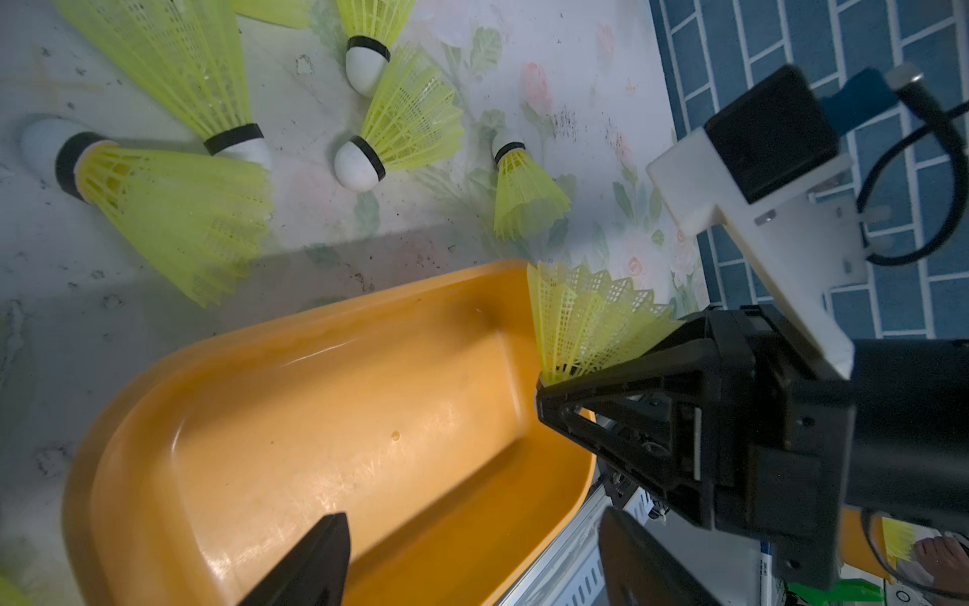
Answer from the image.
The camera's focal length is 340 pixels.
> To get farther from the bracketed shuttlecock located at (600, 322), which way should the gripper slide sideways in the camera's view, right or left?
Left
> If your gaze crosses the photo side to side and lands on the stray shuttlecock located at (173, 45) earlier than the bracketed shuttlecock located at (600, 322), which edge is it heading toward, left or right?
Right
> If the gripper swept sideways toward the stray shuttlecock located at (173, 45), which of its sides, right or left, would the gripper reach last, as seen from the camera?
Left
